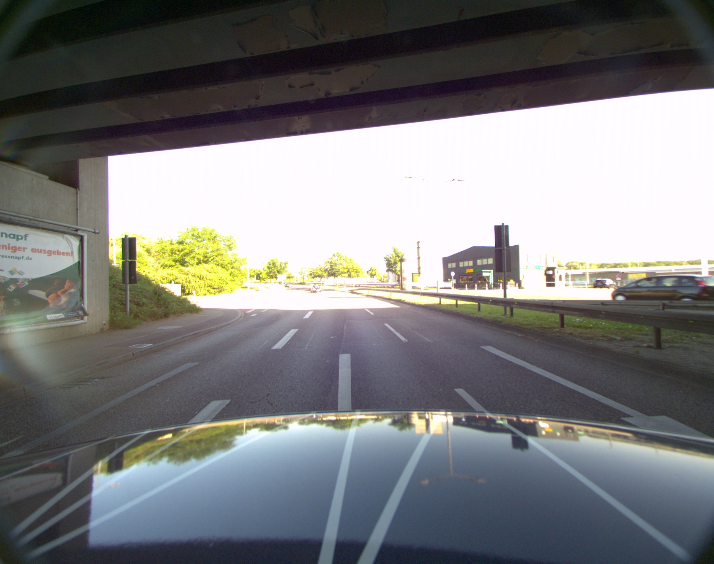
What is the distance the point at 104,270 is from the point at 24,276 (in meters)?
2.06

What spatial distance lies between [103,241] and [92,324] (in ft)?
8.91

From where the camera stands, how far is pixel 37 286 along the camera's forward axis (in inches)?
257

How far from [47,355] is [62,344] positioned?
4.36 ft

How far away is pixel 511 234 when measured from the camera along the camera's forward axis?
31.6 feet

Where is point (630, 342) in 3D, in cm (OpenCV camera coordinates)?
(603, 127, 556)

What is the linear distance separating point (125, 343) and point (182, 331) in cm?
195

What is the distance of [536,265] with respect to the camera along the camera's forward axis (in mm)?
42334

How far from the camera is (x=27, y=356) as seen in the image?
5945mm

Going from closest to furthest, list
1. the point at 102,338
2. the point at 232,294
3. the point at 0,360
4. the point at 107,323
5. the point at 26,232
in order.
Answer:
the point at 0,360 < the point at 26,232 < the point at 102,338 < the point at 107,323 < the point at 232,294

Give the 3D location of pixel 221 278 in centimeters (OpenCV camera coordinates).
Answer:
(-2500, -125, 4578)

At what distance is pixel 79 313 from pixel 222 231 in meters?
57.8

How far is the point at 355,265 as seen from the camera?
1959 inches

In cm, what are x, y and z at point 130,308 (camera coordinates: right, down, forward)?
(-942, 96, 1035)

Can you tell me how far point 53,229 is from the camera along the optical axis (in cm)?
641

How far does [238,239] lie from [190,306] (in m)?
47.5

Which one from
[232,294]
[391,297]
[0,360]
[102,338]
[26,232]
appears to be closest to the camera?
[0,360]

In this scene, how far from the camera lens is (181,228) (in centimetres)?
5298

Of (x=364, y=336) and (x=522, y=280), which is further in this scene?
(x=522, y=280)

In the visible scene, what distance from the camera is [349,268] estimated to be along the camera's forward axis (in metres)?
51.3

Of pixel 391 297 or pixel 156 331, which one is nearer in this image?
pixel 156 331

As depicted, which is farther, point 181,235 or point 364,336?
point 181,235

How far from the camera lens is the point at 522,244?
41.1 meters
